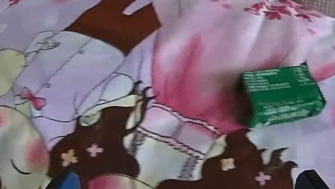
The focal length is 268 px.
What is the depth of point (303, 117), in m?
0.218
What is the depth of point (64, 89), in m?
0.210
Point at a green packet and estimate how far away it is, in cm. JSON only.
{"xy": [280, 100], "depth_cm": 20.5}
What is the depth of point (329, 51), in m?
0.268
